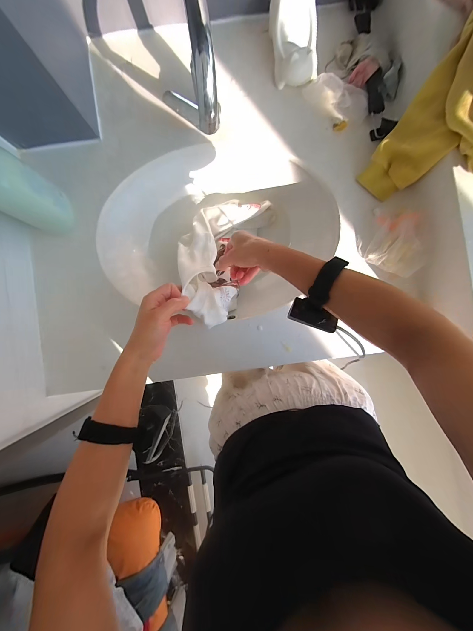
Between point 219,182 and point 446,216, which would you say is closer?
point 446,216

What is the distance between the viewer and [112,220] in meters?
0.497

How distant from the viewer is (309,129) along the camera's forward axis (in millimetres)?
486

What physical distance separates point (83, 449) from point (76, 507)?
55 mm

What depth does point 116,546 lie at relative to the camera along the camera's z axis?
0.891 m

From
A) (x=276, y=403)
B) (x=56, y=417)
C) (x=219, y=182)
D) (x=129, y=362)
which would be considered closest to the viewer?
(x=129, y=362)

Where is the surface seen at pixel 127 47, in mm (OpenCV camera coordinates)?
(-223, -547, 485)

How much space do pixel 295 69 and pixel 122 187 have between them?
0.396m

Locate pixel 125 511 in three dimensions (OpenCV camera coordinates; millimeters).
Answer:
(-444, 788, 954)

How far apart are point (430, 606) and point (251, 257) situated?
35.8 centimetres

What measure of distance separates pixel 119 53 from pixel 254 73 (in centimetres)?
27.7

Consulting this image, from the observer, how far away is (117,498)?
289mm

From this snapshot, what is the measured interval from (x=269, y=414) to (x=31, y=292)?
0.498 metres

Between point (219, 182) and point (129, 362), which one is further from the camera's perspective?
point (219, 182)

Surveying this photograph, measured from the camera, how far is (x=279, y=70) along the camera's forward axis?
0.462m

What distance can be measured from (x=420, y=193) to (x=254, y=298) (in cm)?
36.2

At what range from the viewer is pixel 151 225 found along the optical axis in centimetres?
57.4

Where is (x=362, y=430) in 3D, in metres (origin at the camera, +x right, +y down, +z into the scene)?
(0.181, 0.165, 0.339)

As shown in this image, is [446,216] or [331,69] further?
[331,69]

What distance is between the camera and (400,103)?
0.463 meters

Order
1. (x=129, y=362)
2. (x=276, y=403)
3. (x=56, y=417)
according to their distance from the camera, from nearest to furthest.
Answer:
(x=129, y=362) → (x=276, y=403) → (x=56, y=417)

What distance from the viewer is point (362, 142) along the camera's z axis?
18.74 inches

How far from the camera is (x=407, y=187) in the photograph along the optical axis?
1.467ft
